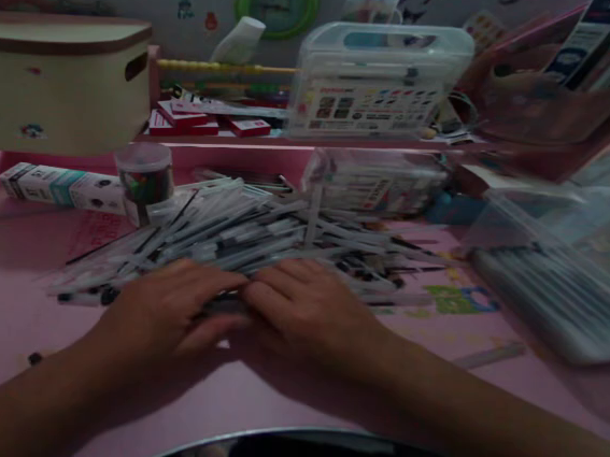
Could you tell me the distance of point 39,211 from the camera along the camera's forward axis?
383 millimetres

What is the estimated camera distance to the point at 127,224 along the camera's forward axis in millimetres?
405

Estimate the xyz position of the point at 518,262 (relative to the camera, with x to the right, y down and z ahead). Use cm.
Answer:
(23.7, 4.4, 46.6)

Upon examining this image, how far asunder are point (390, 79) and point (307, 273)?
25.6 cm

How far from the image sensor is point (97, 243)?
37.3 centimetres

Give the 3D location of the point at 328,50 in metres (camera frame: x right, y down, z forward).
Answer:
(0.025, -0.209, 0.272)

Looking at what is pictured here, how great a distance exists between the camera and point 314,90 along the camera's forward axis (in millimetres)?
310

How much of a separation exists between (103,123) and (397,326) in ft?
1.236

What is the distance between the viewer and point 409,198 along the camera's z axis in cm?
48.9

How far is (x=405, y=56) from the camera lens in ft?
0.985

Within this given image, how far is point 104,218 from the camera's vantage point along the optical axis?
1.318 ft

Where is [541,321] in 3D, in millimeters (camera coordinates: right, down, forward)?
(217, 109, 411)

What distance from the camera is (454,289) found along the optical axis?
1.451ft

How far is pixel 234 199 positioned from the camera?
1.326 ft

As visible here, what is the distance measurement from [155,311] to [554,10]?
22.51 inches

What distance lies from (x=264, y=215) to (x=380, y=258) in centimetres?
14.8
